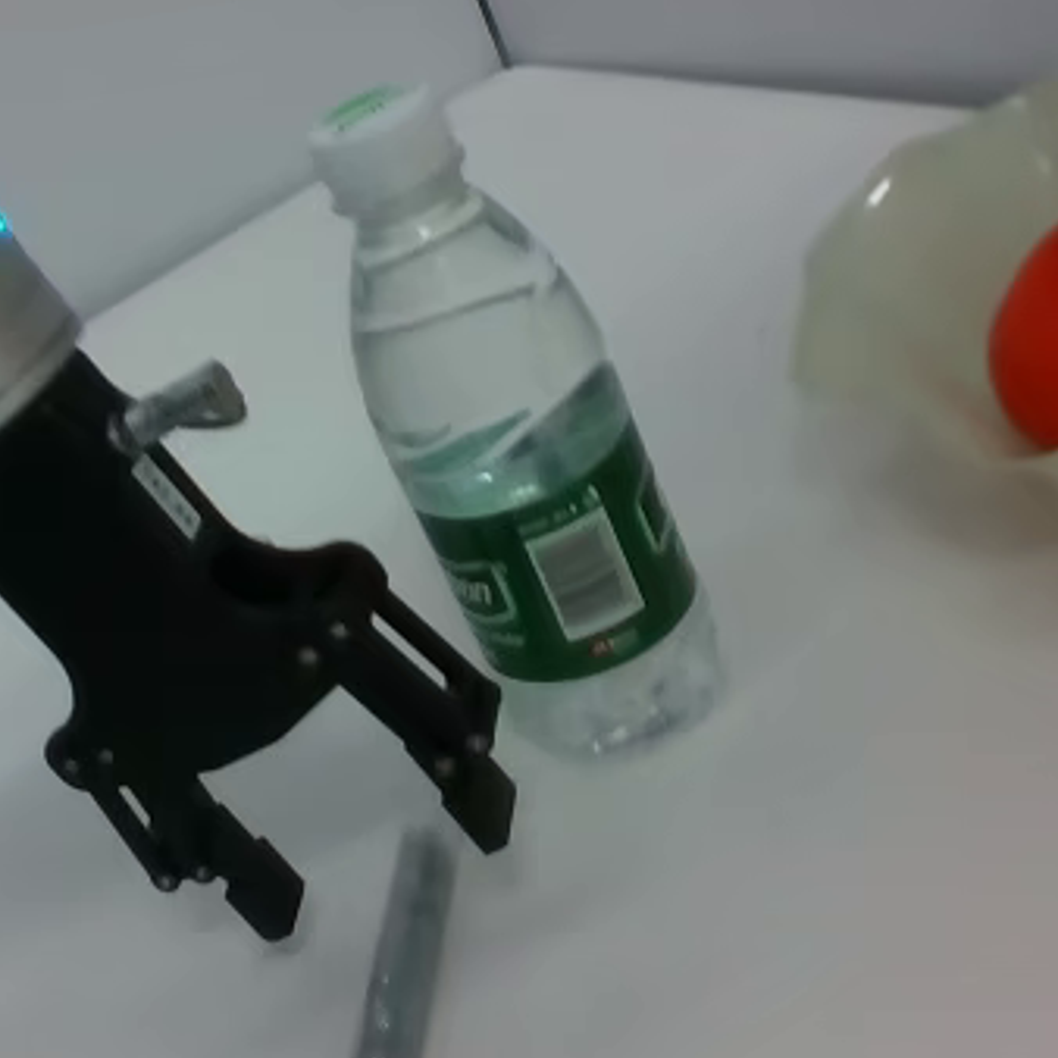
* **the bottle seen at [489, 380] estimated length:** 7.0 inches
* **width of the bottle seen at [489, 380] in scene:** 2.3 inches
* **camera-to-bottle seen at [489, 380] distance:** 17.3 inches
